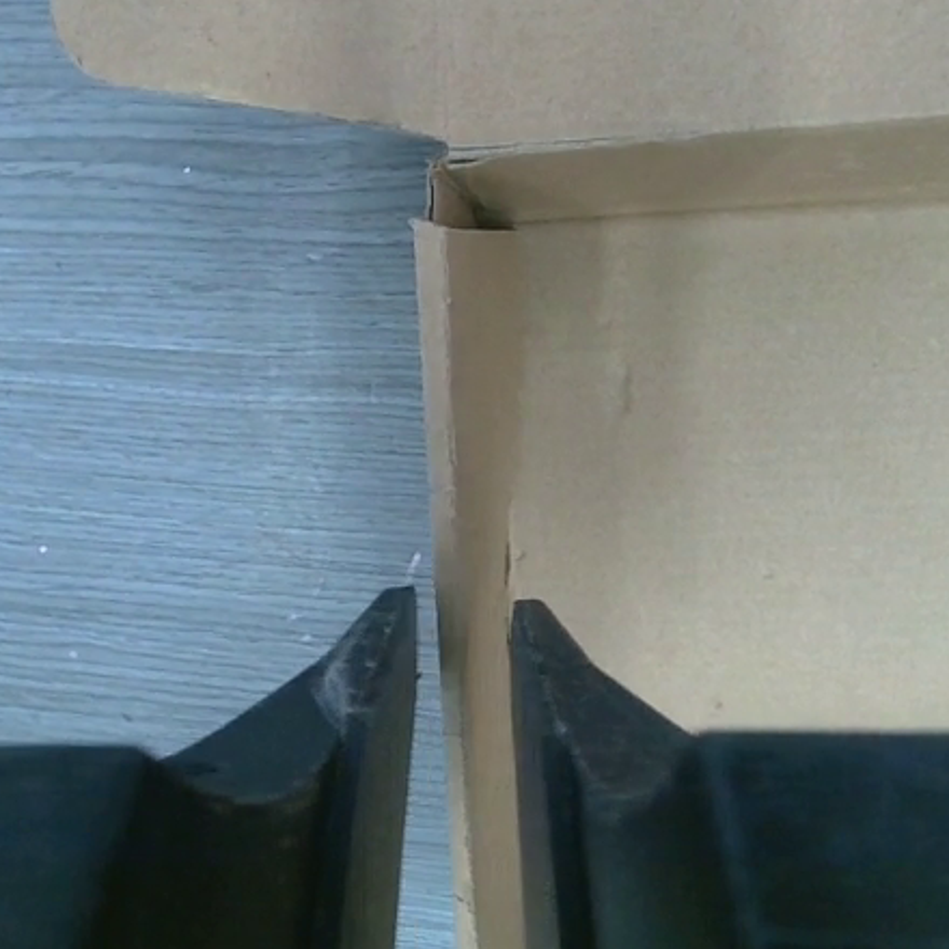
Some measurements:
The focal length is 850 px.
**Question:** which way to nudge the arm for the box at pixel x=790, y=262, left or right
Reply in plain English.
**Answer:** Right, as far as I can tell.

**Question:** Estimate the left/right move needed to align the gripper with the lid. Give it in inches. Reply in plain English.
**Answer:** Approximately 0.2 inches to the right.

**Question:** How far ahead of the fingertips is the lid, measured along the gripper's pointing direction (inches)? Reply in plain English.
**Answer:** Something like 2.4 inches.

